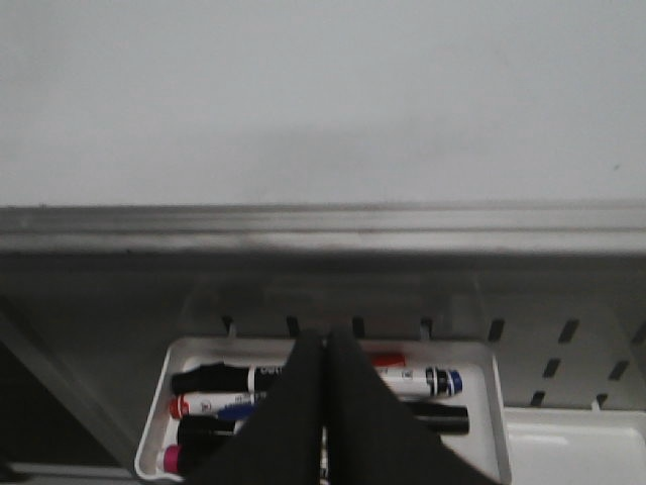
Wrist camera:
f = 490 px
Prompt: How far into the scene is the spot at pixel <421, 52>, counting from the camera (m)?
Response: 0.173 meters

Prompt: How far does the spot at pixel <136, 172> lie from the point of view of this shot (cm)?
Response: 18.8 centimeters

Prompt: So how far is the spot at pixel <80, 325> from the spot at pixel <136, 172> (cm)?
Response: 18.7 centimeters

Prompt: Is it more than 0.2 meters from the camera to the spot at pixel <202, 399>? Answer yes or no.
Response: Yes

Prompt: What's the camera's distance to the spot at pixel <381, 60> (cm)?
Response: 17.5 centimeters

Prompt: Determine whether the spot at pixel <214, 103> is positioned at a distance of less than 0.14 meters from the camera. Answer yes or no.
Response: No

